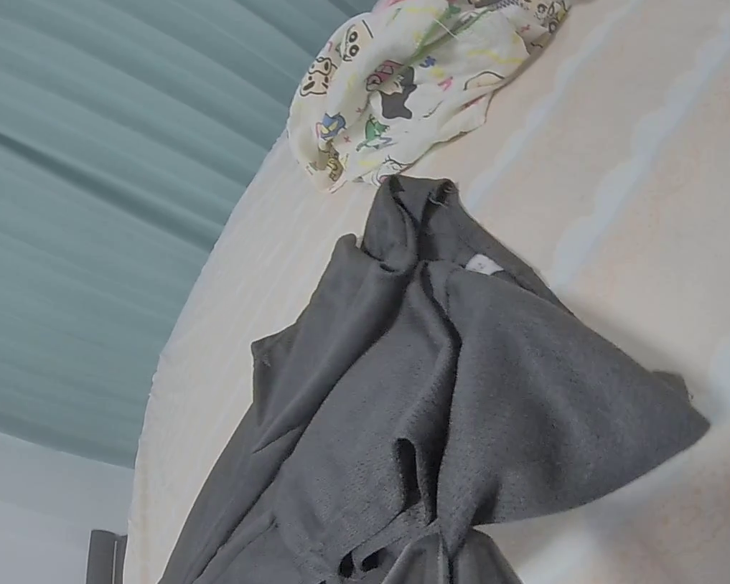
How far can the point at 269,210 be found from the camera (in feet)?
2.197

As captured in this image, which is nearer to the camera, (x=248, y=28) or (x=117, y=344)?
(x=248, y=28)

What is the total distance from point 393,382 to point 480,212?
0.099 m

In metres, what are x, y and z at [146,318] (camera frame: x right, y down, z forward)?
(-1.088, 0.102, 1.754)

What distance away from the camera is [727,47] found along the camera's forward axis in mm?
99

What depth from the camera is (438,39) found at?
0.718 feet

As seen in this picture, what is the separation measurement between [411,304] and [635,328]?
10.3 cm

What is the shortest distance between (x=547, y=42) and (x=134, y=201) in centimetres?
168.2

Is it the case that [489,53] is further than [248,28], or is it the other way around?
[248,28]

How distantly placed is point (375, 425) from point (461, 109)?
0.205 m

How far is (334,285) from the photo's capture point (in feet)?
0.816

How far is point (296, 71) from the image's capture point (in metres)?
1.401

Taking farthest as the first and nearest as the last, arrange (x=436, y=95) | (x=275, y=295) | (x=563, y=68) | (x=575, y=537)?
(x=275, y=295)
(x=436, y=95)
(x=563, y=68)
(x=575, y=537)

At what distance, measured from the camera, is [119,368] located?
1.857 meters

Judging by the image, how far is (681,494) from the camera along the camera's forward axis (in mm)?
64

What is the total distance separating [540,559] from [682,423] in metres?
0.060

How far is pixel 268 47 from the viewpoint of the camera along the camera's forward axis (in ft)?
4.368

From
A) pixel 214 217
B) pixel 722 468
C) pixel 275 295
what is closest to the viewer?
pixel 722 468

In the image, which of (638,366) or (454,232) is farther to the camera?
(454,232)

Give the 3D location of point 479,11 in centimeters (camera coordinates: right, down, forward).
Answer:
(6.3, -18.2, 20.2)

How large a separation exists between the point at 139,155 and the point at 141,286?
1.939 ft

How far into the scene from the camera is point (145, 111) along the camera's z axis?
1322 mm

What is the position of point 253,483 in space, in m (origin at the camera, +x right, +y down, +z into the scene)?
(-0.085, 0.133, 0.246)
